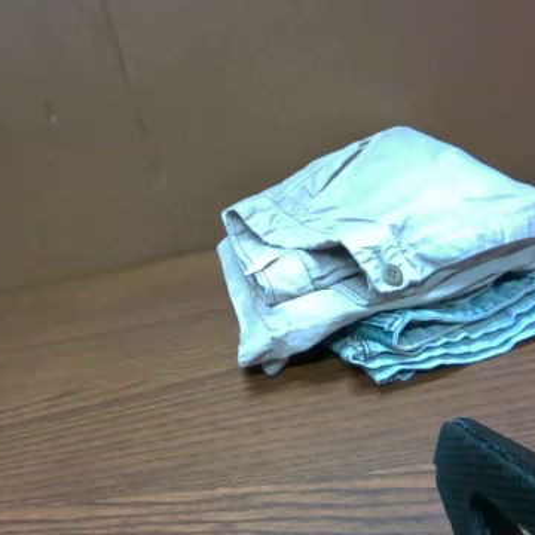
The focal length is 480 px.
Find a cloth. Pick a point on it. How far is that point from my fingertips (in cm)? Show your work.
Where the fingertips would meet: at (208, 442), depth ~ 9.5 cm
Cloth: at (410, 341), depth ~ 33.7 cm
Forward = object depth - fingertip depth = 33.7 - 9.5 = 24.2 cm
Right of the fingertips ~ 14.1 cm
Down from the fingertips ~ 1.8 cm
Distance = sqrt(forward**2 + right**2 + down**2) = sqrt(24.2**2 + 14.1**2 + 1.8**2) = 28.1 cm
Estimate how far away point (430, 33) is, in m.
0.500
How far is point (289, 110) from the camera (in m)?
0.546
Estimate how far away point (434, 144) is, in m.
0.461
